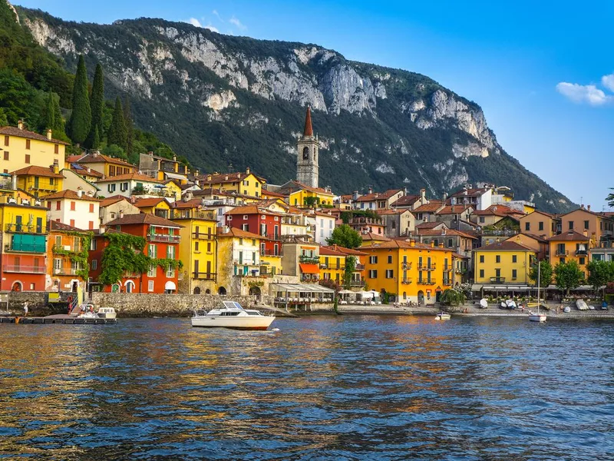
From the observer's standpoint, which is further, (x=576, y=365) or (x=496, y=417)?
(x=576, y=365)

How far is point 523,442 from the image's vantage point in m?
21.1

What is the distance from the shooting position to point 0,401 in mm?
24547

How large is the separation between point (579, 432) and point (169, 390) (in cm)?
1245

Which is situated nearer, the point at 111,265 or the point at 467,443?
the point at 467,443

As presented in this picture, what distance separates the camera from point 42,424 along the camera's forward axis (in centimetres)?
2175

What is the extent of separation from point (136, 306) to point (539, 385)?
47.0 meters

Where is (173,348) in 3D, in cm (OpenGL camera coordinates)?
(-642, -565, -4162)

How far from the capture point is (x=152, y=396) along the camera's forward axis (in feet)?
86.3

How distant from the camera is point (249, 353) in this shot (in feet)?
133

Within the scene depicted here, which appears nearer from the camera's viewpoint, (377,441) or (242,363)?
(377,441)

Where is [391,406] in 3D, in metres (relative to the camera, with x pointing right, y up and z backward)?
(2.49, -5.16, -25.52)

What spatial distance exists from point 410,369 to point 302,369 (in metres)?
4.48

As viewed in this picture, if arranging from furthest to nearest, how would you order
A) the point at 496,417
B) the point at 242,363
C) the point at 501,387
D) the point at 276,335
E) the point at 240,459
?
the point at 276,335, the point at 242,363, the point at 501,387, the point at 496,417, the point at 240,459

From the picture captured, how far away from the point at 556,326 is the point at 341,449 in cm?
5742

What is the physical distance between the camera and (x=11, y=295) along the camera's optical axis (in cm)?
6438

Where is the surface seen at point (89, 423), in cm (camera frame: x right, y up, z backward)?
(-553, -490, -2205)

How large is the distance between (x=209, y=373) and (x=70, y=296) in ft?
123

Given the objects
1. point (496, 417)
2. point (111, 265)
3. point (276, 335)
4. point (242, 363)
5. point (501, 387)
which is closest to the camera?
point (496, 417)

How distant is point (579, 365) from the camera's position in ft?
126

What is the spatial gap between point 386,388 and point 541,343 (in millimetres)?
26095

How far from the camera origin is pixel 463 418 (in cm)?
2400

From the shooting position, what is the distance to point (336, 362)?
37125 millimetres
